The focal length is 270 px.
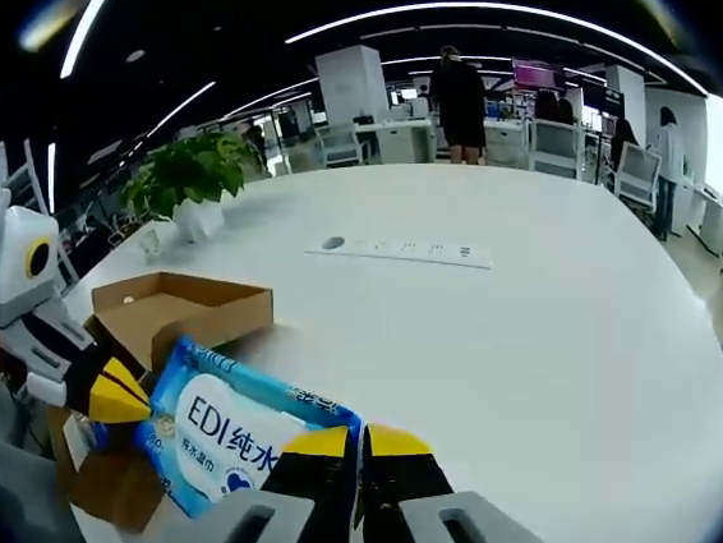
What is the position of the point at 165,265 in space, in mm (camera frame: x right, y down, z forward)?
(-517, -31, 580)

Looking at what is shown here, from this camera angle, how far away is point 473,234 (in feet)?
1.357

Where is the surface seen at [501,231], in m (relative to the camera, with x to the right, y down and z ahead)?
(0.234, -0.071, 0.408)

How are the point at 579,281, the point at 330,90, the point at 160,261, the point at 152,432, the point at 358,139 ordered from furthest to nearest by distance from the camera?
1. the point at 330,90
2. the point at 358,139
3. the point at 160,261
4. the point at 579,281
5. the point at 152,432

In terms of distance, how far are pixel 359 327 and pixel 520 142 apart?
2.988m

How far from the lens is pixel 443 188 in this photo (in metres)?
0.624

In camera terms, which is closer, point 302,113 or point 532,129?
point 532,129

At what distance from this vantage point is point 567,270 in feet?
0.984

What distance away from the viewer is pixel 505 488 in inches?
4.79

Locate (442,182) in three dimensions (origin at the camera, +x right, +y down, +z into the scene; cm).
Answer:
(21.5, -24.2, 67.2)

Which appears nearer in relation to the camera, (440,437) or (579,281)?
(440,437)

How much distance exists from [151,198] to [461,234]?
718 mm

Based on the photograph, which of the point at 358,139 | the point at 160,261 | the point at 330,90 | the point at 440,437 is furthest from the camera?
the point at 330,90

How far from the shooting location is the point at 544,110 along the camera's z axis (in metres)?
1.659

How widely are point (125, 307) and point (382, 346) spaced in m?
0.403

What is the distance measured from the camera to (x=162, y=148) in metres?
0.466

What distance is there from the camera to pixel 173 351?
167 mm

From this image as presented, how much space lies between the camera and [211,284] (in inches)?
12.96

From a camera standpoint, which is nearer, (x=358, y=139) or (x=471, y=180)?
(x=471, y=180)

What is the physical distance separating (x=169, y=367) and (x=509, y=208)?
585 millimetres

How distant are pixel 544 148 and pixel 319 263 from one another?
2.303 metres

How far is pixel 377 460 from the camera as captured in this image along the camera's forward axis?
0.229 feet

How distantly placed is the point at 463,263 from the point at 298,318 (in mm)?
228
